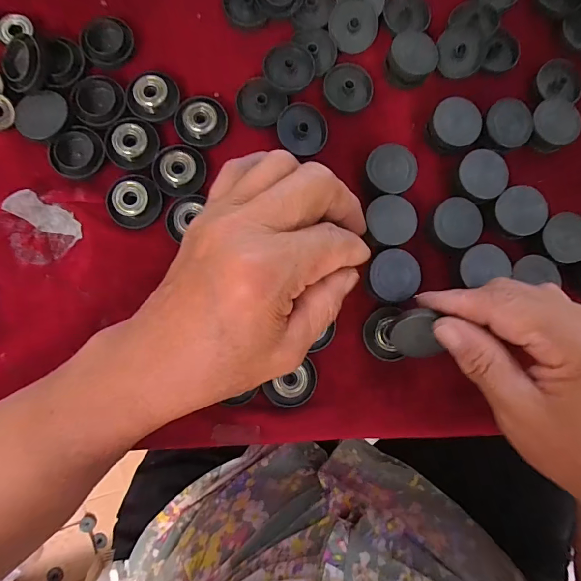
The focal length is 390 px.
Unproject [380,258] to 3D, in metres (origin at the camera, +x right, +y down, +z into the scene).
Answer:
(0.056, -0.020, 0.242)

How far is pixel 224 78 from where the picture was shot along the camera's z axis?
0.261 meters

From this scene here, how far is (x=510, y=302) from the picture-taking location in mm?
182

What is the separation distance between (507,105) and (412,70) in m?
0.067

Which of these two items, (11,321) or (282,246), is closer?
(282,246)

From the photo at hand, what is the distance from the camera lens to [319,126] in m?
0.257

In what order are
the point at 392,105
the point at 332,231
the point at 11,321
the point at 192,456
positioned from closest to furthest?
the point at 332,231
the point at 11,321
the point at 392,105
the point at 192,456

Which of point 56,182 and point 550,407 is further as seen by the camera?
point 56,182

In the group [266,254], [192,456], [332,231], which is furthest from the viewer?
[192,456]

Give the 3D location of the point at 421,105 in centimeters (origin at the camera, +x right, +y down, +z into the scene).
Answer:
(9.1, -12.8, 26.6)

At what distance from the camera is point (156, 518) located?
35.2 cm

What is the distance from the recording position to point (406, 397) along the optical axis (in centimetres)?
24.9

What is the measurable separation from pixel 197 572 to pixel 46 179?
30.0cm

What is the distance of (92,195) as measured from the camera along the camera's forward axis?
24.5 centimetres

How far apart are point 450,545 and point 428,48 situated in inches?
14.45

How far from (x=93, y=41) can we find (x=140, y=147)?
0.078m

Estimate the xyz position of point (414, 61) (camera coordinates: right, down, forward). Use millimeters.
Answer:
(85, -157, 263)

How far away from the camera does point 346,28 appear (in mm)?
264

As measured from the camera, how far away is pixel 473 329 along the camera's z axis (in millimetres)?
193

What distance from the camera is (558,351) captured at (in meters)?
0.167

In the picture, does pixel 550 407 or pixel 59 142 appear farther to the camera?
pixel 59 142

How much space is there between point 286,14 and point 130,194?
16.2 cm

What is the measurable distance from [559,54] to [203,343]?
0.317 metres
